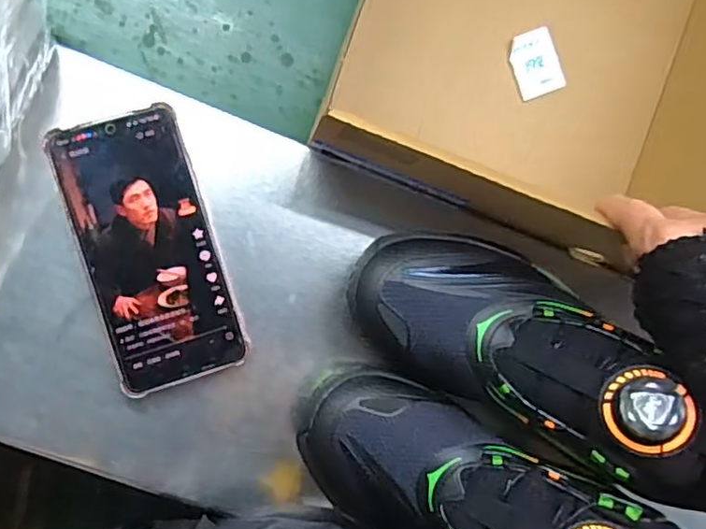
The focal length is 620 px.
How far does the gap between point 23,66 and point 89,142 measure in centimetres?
5.1

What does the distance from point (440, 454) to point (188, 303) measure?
0.170m

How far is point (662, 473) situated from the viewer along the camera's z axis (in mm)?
300

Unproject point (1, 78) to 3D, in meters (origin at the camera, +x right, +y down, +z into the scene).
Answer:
(-0.187, -0.099, 0.325)

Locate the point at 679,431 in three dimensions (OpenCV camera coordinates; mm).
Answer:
(153, 79, 291)

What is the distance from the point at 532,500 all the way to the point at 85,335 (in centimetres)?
27.5

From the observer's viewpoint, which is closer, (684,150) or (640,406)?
(640,406)

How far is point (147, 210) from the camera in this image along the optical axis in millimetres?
364

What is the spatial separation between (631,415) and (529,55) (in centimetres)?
27.2

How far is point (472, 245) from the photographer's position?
0.373 metres

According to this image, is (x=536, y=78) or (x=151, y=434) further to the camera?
(x=536, y=78)

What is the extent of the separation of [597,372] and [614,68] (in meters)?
0.260

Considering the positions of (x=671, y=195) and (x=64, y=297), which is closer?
(x=64, y=297)

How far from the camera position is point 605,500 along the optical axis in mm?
317

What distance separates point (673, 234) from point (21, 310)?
14.07 inches

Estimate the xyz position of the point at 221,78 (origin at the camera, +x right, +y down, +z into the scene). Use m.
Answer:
(-0.090, -0.126, 0.419)

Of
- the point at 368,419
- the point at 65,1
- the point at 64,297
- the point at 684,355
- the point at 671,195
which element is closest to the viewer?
the point at 684,355

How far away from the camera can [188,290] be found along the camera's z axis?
0.366 meters

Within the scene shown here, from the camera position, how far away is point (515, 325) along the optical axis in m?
0.334

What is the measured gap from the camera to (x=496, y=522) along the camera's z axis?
0.316 metres

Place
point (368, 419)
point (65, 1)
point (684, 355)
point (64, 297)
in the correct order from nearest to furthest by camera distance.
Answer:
point (684, 355)
point (368, 419)
point (64, 297)
point (65, 1)

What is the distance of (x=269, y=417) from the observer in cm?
38.3

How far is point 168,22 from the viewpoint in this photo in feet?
1.360
